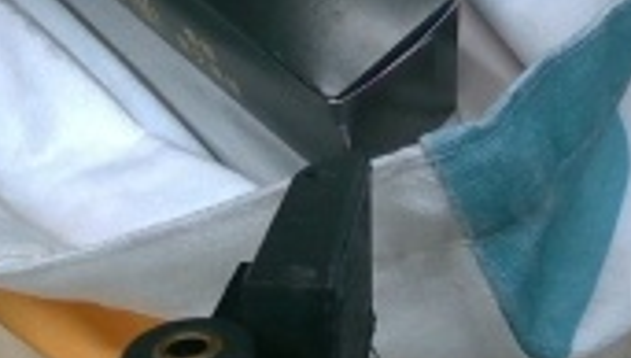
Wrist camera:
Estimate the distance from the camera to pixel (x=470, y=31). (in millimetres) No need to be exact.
267 millimeters
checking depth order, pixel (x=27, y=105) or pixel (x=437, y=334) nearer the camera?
Pixel (x=437, y=334)
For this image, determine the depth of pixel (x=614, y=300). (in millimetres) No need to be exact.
161 millimeters
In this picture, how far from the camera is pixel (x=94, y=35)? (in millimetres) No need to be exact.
295 millimeters
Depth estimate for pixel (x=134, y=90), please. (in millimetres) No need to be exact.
267 millimeters
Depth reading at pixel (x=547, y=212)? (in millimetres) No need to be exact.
147 millimeters
